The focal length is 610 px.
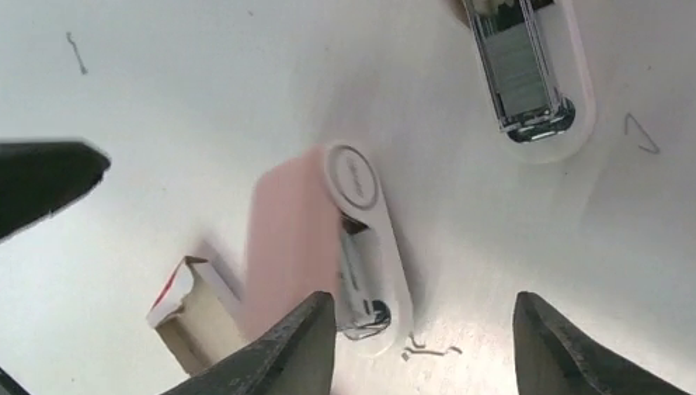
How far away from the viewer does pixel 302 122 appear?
0.215m

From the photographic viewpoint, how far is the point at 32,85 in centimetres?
31.8

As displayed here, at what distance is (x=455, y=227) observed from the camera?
0.593ft

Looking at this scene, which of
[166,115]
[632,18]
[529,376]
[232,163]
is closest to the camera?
[529,376]

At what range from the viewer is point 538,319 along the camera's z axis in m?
0.115

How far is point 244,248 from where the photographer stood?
0.239 meters

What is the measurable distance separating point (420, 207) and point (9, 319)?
0.912ft

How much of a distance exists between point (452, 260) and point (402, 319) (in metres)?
0.025

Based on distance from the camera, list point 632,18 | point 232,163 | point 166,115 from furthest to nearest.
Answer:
point 166,115 > point 232,163 > point 632,18

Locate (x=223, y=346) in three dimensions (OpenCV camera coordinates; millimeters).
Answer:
(-49, 60, 247)

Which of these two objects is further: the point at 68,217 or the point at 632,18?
the point at 68,217

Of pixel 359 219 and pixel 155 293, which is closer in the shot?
pixel 359 219

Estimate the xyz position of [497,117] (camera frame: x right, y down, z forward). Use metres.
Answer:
(0.039, -0.021, 0.154)

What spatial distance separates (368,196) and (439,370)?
6.0 cm

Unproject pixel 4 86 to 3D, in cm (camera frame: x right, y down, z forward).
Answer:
(-17.2, -5.5, 33.5)

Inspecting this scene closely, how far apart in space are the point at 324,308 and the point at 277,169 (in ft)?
0.205

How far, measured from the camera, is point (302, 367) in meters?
0.108

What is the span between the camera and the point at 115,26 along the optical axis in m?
0.274

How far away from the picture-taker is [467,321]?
0.181 meters

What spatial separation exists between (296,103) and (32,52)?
0.169 meters

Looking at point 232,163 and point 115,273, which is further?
point 115,273

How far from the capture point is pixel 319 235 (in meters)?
0.173

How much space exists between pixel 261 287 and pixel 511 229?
74mm
